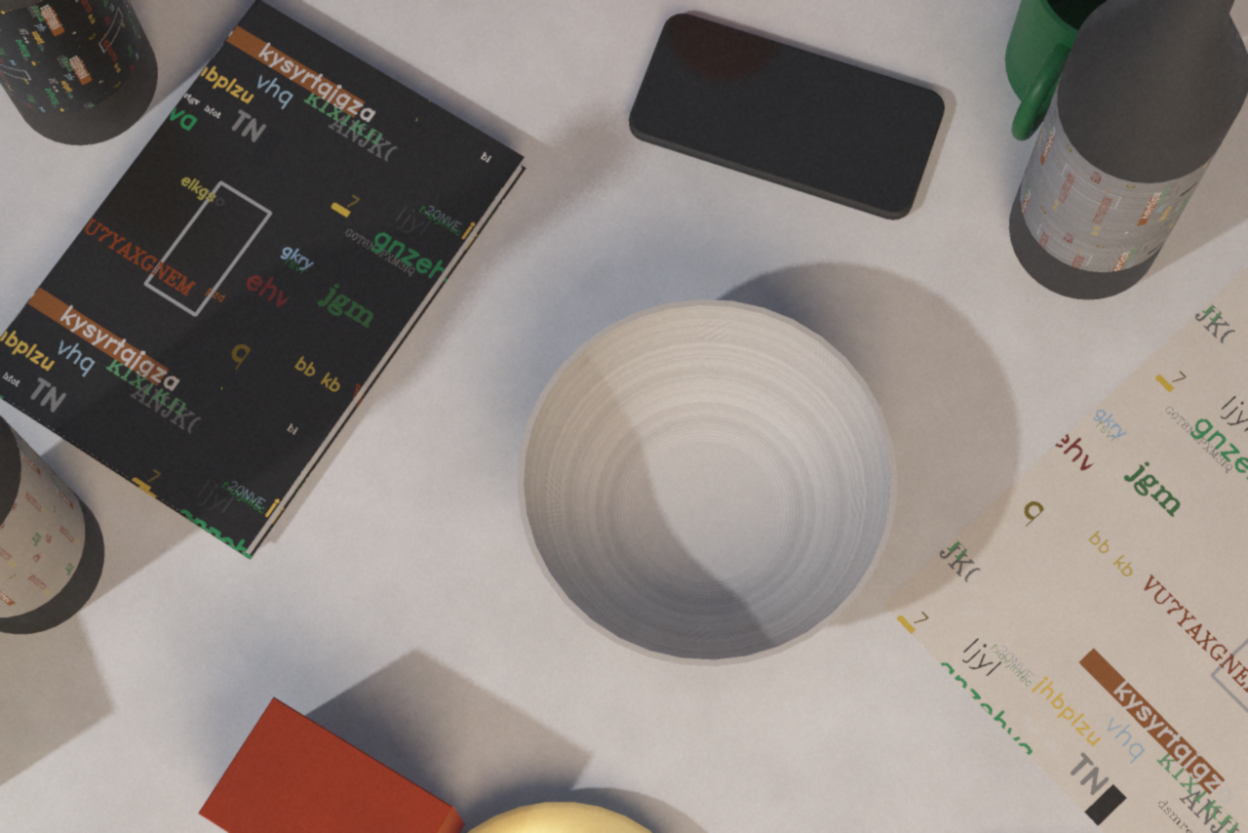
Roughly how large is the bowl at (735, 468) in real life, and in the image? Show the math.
True size ≈ 17.4 cm
Endpoints: (539, 566), (874, 399)
Size in the image = √((874 − 539)² + (566 − 399)²) = 374 px
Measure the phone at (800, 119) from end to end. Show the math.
True size ≈ 15.1 cm
Endpoints: (646, 70), (928, 160)
Size in the image = √((928 − 646)² + (160 − 70)²) = 296 px
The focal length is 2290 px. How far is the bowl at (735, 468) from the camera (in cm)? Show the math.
Depth = focal length × true size ÷ size in the image = 2290 × 17.4 ÷ 374 = 106.5 cm
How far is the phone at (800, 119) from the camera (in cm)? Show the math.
Depth = focal length × true size ÷ size in the image = 2290 × 15.1 ÷ 296 = 116.8 cm
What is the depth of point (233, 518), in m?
1.102
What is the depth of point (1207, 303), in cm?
114.0
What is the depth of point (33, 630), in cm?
109.8
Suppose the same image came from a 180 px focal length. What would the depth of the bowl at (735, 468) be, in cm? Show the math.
Depth = focal length × true size ÷ size in the image = 180 × 17.4 ÷ 374 = 8.4 cm
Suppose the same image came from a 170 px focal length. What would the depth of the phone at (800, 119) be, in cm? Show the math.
Depth = focal length × true size ÷ size in the image = 170 × 15.1 ÷ 296 = 8.7 cm
